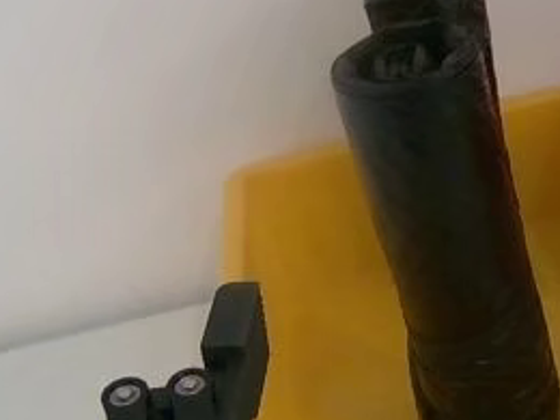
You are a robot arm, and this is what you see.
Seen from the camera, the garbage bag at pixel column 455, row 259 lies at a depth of 24cm.
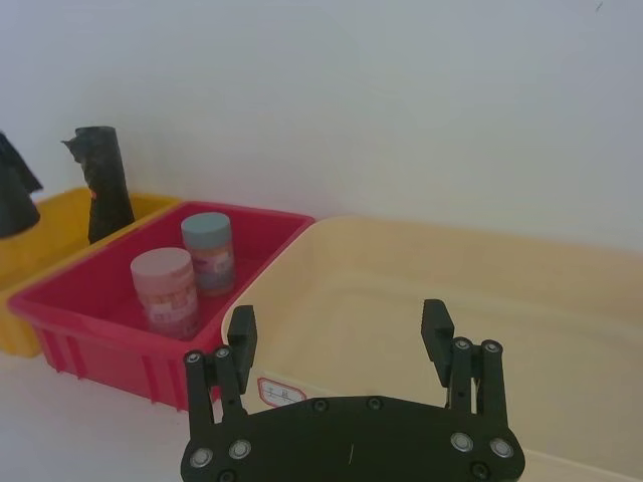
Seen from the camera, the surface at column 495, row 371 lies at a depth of 14cm.
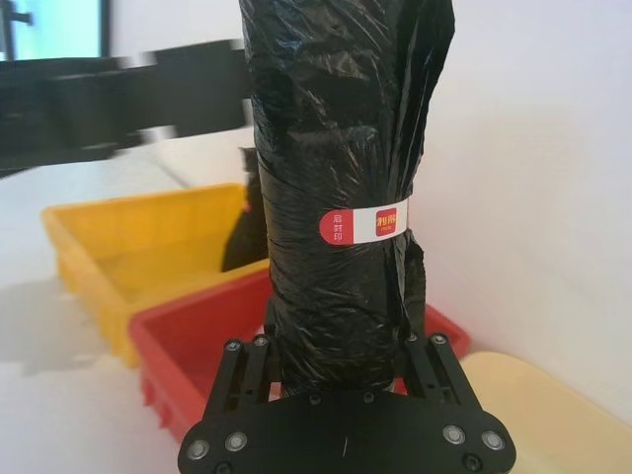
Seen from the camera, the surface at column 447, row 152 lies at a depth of 35cm.
